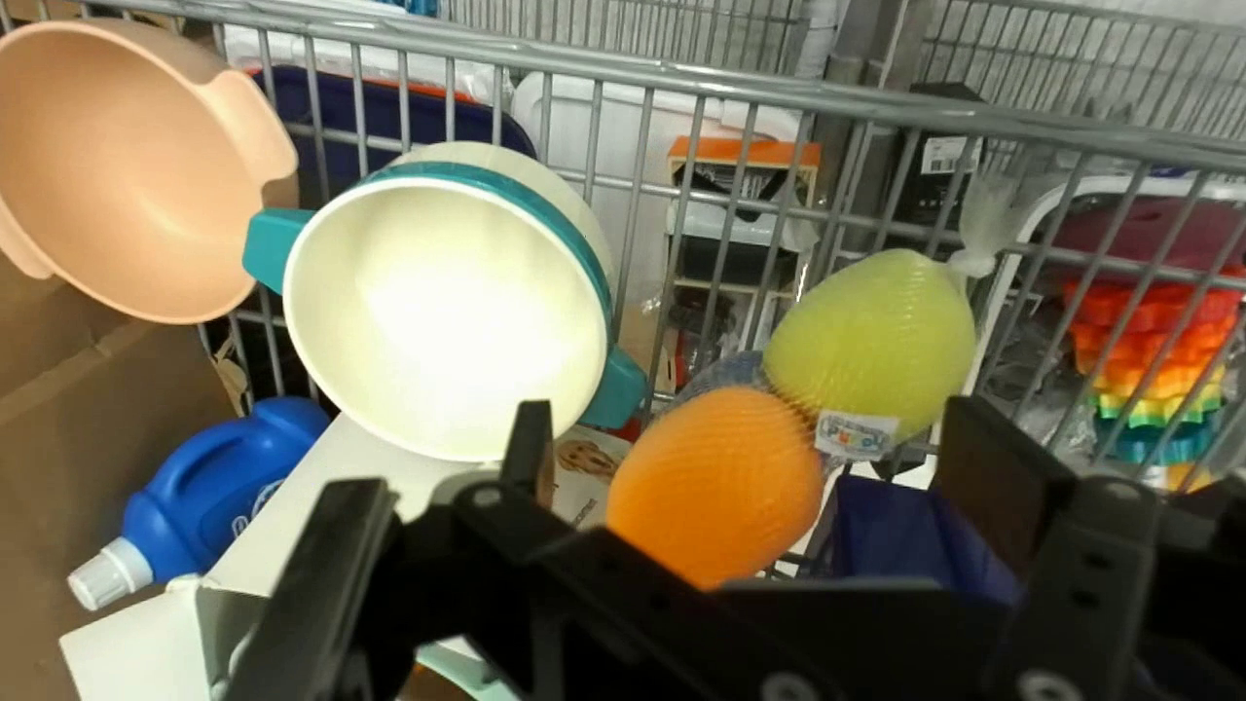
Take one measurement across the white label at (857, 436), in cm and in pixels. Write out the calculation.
Real size ≈ 2.5 cm
Edge pixels: (816, 432), (893, 440)
Size in pixels = √((893 - 816)² + (440 - 432)²) = 77 px
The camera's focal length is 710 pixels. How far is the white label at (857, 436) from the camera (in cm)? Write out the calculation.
Depth = focal length · real size / size in pixels = 710 · 2.5 / 77 = 23.1 cm
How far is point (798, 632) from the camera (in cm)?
8.7
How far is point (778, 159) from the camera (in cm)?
65.4
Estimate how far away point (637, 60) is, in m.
0.285
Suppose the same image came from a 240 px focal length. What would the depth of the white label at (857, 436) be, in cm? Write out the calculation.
Depth = focal length · real size / size in pixels = 240 · 2.5 / 77 = 7.8 cm
